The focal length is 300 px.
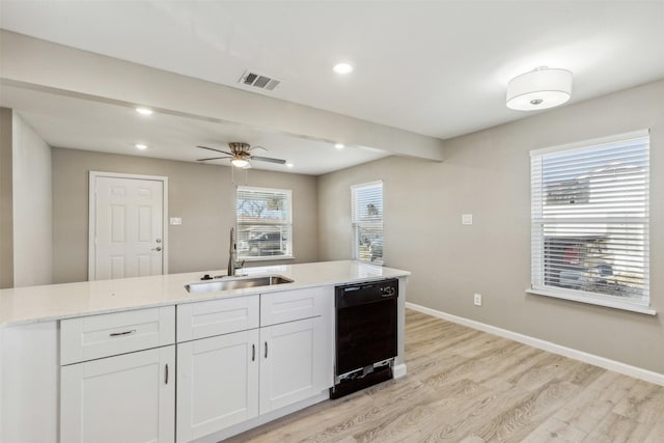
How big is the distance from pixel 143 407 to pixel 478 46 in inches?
116

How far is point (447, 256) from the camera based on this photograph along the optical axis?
4.09 m

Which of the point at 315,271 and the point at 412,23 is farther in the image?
the point at 315,271

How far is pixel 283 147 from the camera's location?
14.3 ft

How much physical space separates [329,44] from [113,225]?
4.37 m

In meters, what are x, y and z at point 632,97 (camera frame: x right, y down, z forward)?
(2.54, -1.05, 2.56)

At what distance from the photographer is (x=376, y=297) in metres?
2.41

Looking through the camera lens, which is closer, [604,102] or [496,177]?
[604,102]

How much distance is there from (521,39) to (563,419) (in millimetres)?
2510

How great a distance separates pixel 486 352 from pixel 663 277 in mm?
1540

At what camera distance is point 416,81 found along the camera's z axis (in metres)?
2.48

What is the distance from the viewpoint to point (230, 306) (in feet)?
6.12

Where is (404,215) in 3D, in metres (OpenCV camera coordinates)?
(1.12, -0.10, 4.69)

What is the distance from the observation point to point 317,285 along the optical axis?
85.8 inches

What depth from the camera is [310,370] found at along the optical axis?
7.05 ft

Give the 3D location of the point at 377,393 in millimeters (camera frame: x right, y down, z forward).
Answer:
(351, 1338, 2350)

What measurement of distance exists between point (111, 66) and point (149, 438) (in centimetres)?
233

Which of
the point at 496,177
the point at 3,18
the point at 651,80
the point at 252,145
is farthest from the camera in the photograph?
the point at 252,145

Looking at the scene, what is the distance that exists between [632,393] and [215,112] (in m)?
3.92

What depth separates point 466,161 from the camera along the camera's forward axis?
3.84 meters

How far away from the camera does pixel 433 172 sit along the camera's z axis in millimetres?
4254

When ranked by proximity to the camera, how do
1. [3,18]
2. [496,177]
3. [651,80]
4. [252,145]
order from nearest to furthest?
1. [3,18]
2. [651,80]
3. [496,177]
4. [252,145]

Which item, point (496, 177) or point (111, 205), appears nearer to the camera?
point (496, 177)
